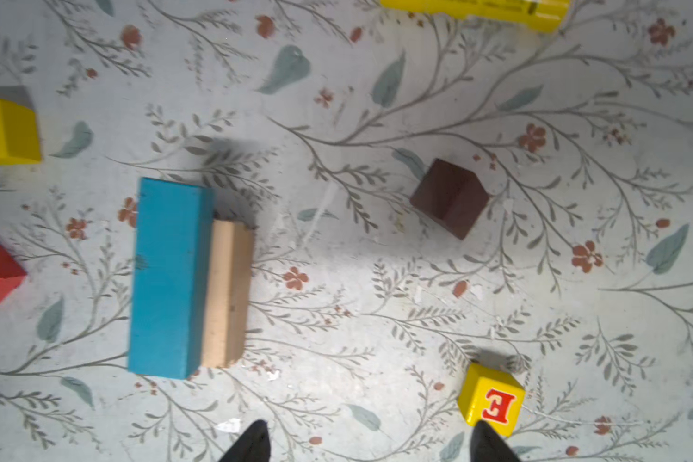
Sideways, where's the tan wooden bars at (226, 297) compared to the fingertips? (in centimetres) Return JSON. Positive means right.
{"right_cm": -7.5}
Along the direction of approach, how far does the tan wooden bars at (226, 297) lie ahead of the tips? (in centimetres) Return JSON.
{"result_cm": 7.9}
